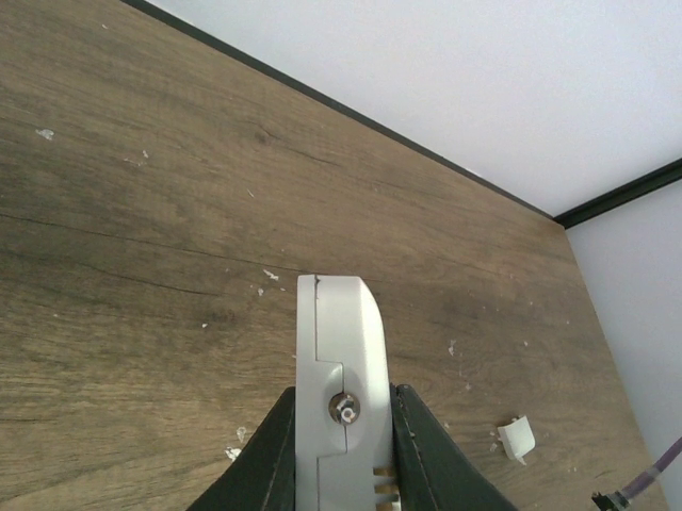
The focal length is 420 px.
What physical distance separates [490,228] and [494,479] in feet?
1.202

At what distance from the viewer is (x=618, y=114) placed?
643 millimetres

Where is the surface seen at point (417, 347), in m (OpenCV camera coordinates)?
(0.074, 0.091, 0.431)

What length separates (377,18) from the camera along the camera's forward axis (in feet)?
1.479

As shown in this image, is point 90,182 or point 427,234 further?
point 427,234

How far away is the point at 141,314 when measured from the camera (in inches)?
10.59

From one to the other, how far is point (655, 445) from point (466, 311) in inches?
20.97

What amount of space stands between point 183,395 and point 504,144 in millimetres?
613

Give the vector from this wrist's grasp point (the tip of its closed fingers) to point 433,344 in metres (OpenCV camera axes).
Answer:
(0.094, 0.057, 0.355)

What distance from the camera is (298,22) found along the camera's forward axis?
0.443 m

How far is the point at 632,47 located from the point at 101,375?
2.213 ft

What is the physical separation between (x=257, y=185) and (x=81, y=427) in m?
0.229

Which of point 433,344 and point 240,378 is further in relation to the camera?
point 433,344

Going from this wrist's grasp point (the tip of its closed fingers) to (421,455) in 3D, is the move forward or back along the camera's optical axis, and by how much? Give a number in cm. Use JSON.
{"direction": "back", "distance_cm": 2.8}

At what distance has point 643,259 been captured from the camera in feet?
2.662

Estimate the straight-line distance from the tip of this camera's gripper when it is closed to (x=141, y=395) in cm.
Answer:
20.4

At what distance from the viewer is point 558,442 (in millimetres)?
536

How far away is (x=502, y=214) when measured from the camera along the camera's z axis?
709 millimetres

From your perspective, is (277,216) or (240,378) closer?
(240,378)

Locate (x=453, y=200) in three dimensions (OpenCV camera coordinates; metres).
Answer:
(0.158, -0.086, 0.612)

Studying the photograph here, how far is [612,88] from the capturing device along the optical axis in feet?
1.937

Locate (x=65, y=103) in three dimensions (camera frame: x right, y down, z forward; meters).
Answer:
(-0.198, -0.110, 0.292)

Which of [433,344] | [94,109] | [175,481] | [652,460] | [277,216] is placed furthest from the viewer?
[652,460]

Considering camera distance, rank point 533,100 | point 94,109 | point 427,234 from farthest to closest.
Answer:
point 533,100, point 427,234, point 94,109

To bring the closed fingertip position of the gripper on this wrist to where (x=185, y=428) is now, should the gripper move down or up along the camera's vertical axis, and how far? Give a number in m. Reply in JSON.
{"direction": "down", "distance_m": 0.071}

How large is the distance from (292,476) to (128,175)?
11.38 inches

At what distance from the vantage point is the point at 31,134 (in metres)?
0.269
